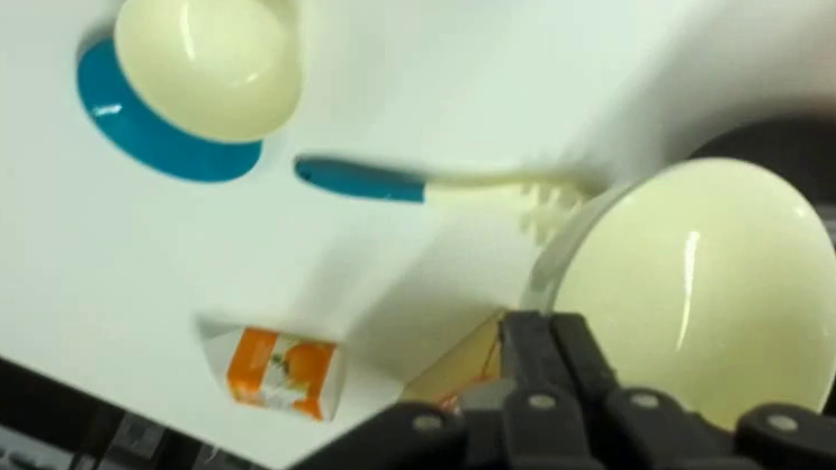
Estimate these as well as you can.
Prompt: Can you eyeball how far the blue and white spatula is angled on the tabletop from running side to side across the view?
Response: 6 degrees

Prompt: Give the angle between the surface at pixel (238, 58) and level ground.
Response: 15 degrees

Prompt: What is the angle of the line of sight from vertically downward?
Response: 52 degrees

